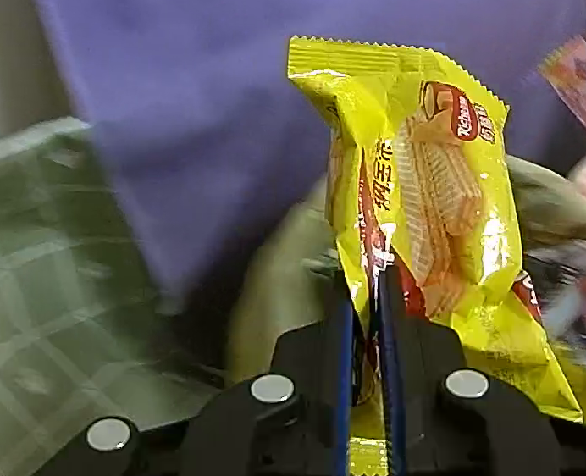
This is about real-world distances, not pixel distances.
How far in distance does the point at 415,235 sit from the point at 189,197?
0.20m

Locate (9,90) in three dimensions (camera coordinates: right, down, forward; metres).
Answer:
(-0.185, -0.087, 0.293)

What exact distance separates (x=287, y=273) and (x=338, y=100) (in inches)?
5.79

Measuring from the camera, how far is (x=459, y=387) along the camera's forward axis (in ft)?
0.25

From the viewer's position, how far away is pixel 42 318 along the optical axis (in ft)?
0.99

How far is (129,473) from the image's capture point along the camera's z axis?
69 millimetres

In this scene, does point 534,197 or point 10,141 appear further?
point 534,197

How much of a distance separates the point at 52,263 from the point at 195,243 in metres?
0.10

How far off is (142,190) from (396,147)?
0.19 metres

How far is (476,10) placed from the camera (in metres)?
0.45

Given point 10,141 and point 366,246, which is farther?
point 10,141

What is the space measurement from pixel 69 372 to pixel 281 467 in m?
0.25

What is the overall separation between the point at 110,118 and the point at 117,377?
0.500ft

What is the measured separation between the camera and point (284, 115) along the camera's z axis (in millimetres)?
305

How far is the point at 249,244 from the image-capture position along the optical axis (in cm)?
33.1

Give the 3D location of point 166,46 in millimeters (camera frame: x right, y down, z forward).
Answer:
(-72, -103, 270)

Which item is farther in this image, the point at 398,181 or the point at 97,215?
the point at 97,215

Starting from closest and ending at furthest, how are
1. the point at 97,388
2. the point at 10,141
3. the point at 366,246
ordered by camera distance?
the point at 366,246, the point at 10,141, the point at 97,388

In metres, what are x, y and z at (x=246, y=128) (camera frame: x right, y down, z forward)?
(-0.028, -0.062, 0.296)

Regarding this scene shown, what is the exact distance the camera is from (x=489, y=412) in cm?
7.1

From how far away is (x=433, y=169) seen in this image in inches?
4.99

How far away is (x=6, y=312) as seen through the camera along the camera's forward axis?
0.929 feet

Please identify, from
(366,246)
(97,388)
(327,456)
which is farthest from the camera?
(97,388)
